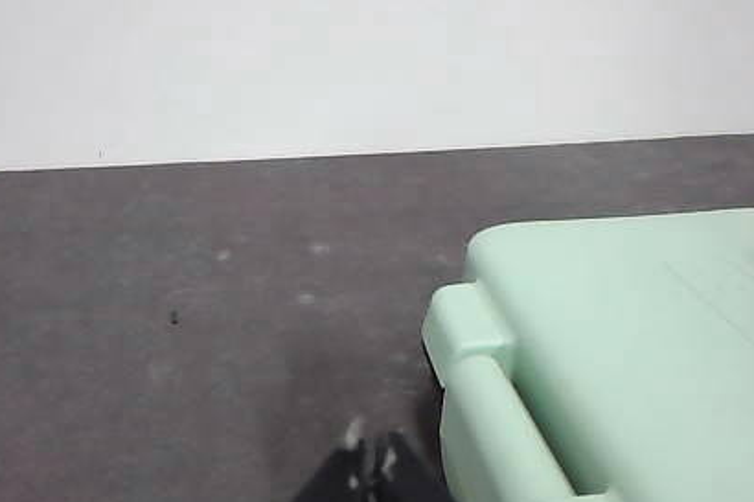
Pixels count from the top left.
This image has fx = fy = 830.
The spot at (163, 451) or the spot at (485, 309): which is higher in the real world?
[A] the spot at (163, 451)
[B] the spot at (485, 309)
[B]

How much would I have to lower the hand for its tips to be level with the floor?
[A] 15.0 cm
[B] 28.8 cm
[A]

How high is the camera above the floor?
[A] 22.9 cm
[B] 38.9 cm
[A]

